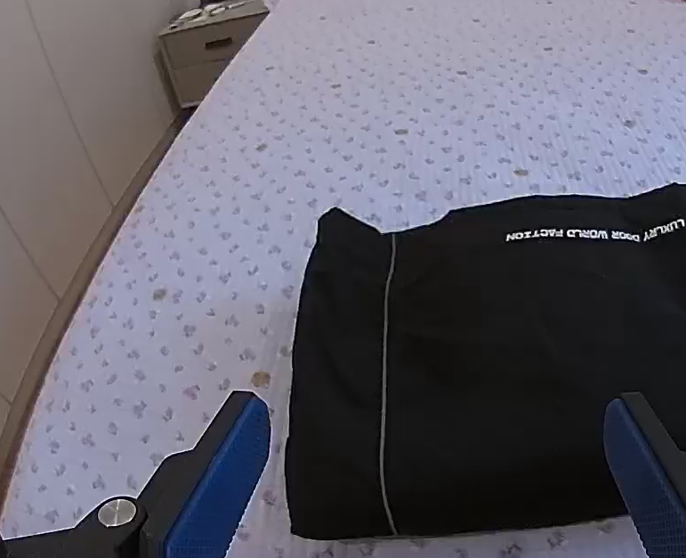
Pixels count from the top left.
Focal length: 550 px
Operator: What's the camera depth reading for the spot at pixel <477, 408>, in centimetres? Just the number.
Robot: 39.2
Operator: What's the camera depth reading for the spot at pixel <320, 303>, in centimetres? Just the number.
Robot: 49.8
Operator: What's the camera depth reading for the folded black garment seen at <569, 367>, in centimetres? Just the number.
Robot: 38.5
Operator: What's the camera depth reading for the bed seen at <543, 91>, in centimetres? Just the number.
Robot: 85.6
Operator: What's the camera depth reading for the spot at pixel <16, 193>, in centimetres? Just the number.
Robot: 129.0
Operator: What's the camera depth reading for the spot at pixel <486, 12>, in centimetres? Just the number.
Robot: 117.8
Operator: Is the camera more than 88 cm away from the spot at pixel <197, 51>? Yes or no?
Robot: yes
